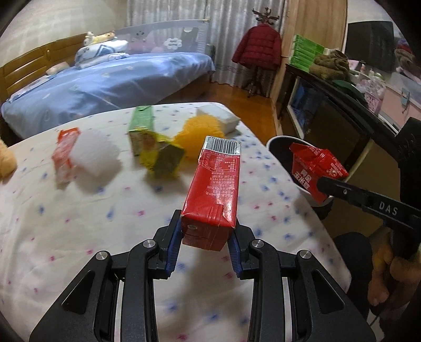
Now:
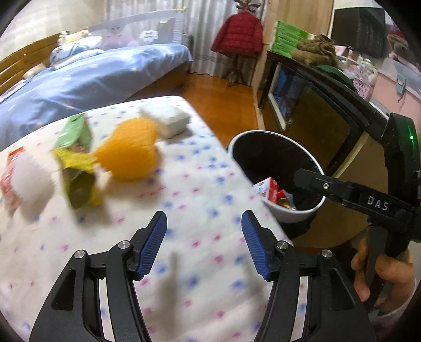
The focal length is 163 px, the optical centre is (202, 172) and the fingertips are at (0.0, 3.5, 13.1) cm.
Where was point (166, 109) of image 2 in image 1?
[221, 112]
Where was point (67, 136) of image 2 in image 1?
[139, 121]
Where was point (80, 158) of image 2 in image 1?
[166, 137]
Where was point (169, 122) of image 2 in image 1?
[226, 122]
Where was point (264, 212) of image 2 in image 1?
[297, 191]
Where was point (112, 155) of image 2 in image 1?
[195, 139]
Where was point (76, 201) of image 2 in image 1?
[160, 171]
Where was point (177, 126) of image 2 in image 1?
[231, 126]
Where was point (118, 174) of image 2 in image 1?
[194, 155]
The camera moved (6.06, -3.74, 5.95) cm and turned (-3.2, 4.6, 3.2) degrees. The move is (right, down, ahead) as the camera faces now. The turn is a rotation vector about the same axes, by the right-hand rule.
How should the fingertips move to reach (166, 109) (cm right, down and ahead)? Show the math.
Same point in image 1: (221, 112)
Lens distortion: too large to triangulate
Depth ≈ 23.6 cm
Right of the camera ≈ -5.7 cm
Down from the camera ≈ -9.8 cm
From the fingertips = (right, down, depth) − fingertips = (-5.7, -9.8, 23.6) − (0.0, 3.5, 13.1) = (-5.7, -13.3, 10.5) cm
Would closing now pinch that exact spot? no
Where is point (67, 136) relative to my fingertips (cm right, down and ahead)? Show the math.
Same point in image 1: (139, 121)
Lens distortion: too large to triangulate
Depth ≈ 15.6 cm
Right of the camera ≈ -18.0 cm
Down from the camera ≈ -4.8 cm
From the fingertips = (right, down, depth) − fingertips = (-18.0, -4.8, 15.6) − (0.0, 3.5, 13.1) = (-18.0, -8.3, 2.5) cm
Would closing now pinch that exact spot? no
